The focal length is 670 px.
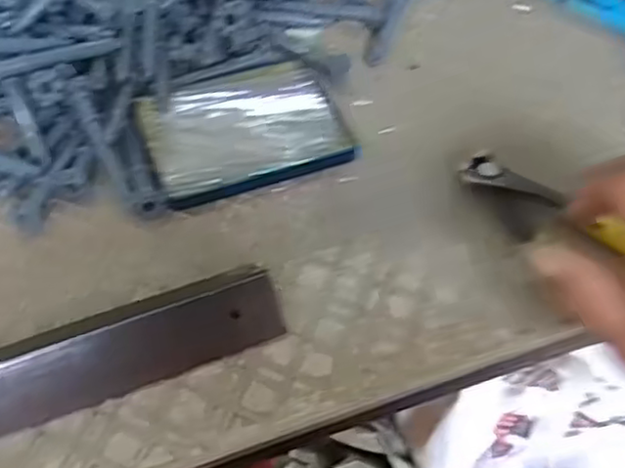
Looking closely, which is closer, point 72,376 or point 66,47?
point 72,376

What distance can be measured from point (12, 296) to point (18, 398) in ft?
0.228

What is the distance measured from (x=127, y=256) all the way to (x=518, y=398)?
1.728 feet

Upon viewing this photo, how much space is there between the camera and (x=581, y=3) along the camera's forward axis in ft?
1.756

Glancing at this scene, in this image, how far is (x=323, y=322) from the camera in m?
0.371

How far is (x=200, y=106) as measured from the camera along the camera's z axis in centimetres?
45.8

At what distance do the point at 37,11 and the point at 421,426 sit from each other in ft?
2.061

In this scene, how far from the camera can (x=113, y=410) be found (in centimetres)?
32.2

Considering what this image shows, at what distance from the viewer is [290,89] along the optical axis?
1.555 feet

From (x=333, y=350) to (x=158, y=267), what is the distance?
4.26 inches

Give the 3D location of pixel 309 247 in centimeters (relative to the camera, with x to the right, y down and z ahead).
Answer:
(-0.4, 0.8, 39.3)

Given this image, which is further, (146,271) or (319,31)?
(319,31)

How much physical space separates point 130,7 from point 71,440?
30.2 centimetres

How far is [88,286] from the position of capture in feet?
1.204

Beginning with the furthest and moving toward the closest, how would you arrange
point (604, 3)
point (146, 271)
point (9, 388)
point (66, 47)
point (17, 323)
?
1. point (604, 3)
2. point (66, 47)
3. point (146, 271)
4. point (17, 323)
5. point (9, 388)

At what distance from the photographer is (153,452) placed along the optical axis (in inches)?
12.40

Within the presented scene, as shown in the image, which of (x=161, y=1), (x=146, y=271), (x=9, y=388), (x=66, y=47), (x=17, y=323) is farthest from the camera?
(x=161, y=1)

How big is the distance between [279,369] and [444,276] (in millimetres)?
110

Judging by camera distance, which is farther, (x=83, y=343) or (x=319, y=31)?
(x=319, y=31)

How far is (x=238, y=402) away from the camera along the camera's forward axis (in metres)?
0.336

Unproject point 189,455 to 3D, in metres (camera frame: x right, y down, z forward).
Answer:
(-0.060, 0.107, 0.318)

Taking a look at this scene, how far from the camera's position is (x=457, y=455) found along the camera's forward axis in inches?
32.00

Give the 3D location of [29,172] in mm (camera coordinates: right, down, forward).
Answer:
(-173, -38, 389)
